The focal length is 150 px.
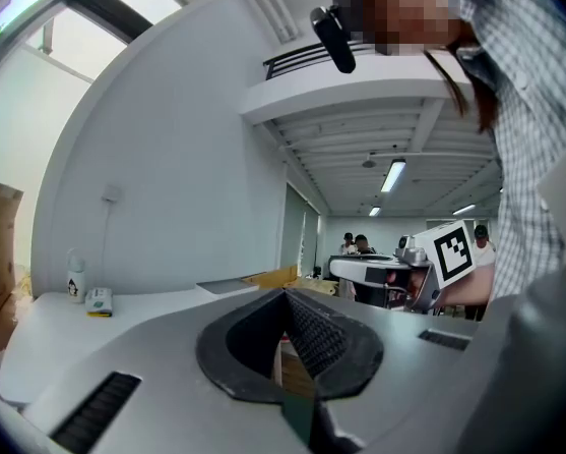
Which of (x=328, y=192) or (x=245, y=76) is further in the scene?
(x=328, y=192)

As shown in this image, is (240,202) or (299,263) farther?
(299,263)

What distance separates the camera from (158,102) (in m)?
0.615

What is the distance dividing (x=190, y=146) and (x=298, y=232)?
120.37 inches

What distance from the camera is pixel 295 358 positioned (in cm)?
137.1

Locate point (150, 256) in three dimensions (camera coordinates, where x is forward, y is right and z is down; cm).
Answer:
(73.7, -78.0, 18.4)

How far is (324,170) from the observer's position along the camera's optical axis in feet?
9.416

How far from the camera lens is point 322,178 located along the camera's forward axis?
10.537 ft

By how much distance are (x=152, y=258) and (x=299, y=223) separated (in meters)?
3.187

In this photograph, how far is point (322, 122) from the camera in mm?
1669

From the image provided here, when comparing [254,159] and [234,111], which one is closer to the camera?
[234,111]

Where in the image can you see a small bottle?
(74, 276)

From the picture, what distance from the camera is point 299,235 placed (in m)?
3.750

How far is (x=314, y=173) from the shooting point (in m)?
3.030

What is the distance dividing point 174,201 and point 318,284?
242.9 centimetres

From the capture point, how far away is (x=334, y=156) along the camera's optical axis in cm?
234.5

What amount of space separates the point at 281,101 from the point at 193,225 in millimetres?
1322

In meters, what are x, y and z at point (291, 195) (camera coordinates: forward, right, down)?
(3.166, 0.173, -0.651)
